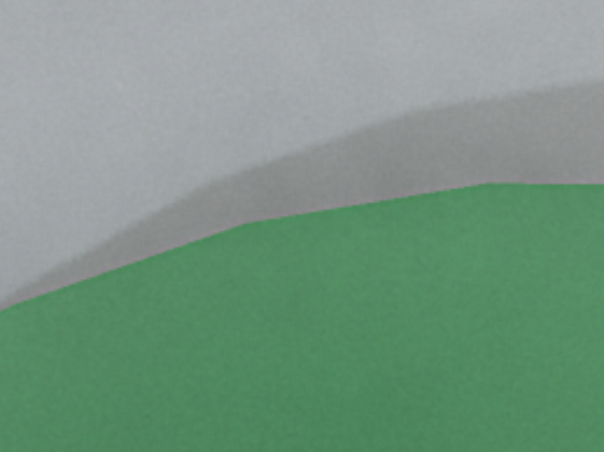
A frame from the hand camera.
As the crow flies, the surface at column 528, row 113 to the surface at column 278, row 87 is 25 mm.
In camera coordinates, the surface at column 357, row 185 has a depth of 151 mm.
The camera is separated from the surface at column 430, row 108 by 151 mm.
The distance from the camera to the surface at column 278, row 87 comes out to 152 mm.
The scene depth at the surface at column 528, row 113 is 151 mm.
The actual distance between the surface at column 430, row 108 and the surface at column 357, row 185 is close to 10 mm.
